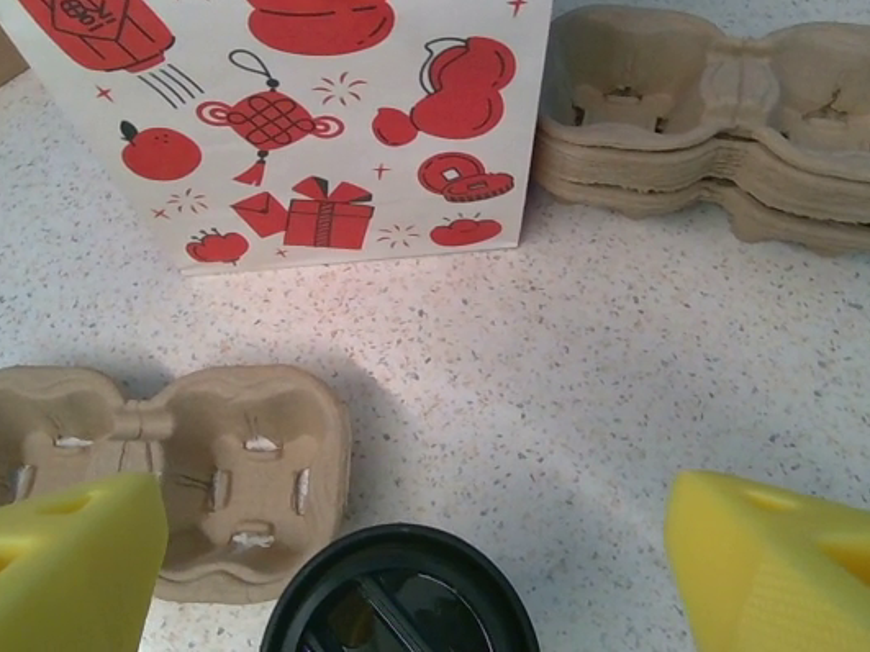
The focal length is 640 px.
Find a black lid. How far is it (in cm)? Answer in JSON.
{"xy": [395, 587], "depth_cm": 19.8}
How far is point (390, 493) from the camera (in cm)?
32.6
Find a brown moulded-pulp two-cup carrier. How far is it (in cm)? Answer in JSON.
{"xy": [246, 446], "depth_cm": 34.4}
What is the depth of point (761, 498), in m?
0.079
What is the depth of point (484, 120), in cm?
29.6
